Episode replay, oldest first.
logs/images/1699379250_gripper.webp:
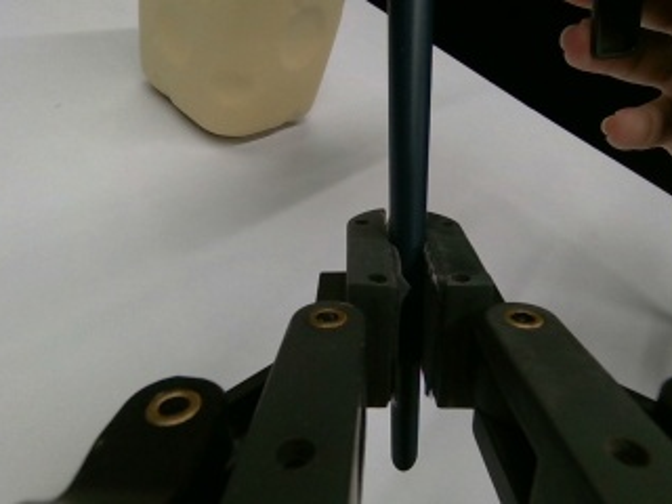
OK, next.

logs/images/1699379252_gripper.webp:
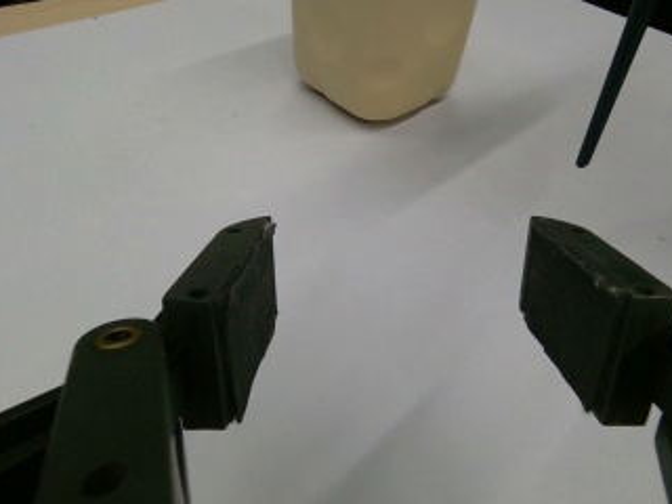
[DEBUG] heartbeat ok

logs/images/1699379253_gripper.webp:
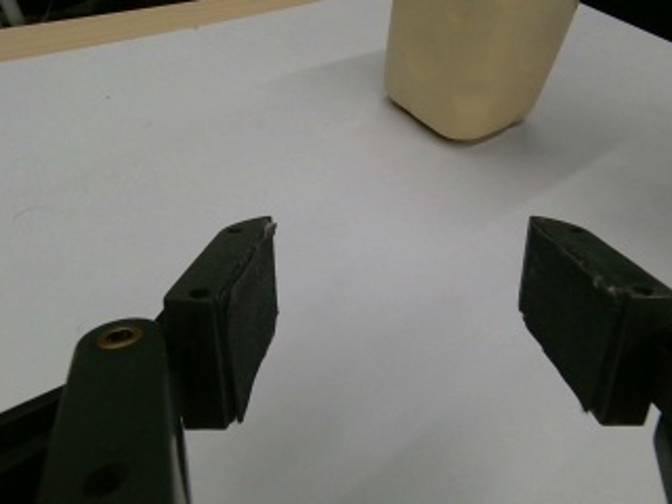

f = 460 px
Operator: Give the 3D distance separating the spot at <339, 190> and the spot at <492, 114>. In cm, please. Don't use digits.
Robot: Ten centimetres.
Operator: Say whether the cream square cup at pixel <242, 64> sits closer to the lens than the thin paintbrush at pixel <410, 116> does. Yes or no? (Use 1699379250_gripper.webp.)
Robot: No.
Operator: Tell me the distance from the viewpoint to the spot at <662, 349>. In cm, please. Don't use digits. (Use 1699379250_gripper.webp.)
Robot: Twenty-six centimetres.
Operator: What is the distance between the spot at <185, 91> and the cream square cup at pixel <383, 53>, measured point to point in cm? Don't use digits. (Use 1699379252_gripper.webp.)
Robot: Thirteen centimetres.
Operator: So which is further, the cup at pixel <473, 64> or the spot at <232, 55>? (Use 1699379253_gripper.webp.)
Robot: The spot at <232, 55>.
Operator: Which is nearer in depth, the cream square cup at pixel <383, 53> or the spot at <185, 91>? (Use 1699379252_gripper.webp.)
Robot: The cream square cup at pixel <383, 53>.
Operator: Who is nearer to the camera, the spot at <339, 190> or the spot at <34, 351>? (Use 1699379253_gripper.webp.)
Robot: The spot at <34, 351>.
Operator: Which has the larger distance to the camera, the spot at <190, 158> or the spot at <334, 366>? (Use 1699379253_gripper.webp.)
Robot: The spot at <190, 158>.
